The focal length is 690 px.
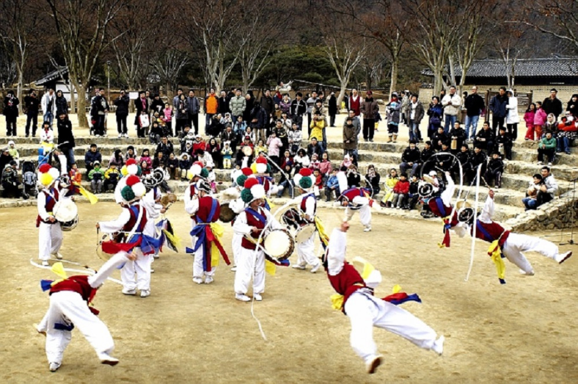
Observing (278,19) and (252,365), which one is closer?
(252,365)

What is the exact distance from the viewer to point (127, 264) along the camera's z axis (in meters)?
9.41

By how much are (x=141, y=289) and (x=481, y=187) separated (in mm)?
10246

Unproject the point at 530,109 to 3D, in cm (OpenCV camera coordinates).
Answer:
(695, -239, 1988)

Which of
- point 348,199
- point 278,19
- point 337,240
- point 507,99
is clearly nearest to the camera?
point 337,240

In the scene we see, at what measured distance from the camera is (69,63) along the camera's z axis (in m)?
24.6

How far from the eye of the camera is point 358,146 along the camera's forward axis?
20891 mm

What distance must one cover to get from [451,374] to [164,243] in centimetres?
581

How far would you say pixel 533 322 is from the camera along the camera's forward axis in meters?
8.70

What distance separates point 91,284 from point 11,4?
1110 inches

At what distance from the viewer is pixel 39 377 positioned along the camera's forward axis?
262 inches

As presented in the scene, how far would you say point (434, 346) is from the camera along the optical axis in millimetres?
6359

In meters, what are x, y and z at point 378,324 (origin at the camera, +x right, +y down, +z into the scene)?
(0.83, 1.22, 6.38)

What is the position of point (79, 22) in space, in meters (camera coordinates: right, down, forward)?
(-7.32, -5.92, 24.11)

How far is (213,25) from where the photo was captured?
30812mm

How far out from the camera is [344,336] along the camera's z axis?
26.4 feet

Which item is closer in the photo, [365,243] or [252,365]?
[252,365]

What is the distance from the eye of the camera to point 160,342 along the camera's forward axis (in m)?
7.71

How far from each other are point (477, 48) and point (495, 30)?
6.98ft

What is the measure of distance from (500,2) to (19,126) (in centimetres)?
1948

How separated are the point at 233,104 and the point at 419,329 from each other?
49.9 ft

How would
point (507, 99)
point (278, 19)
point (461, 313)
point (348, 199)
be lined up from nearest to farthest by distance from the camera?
point (461, 313), point (348, 199), point (507, 99), point (278, 19)
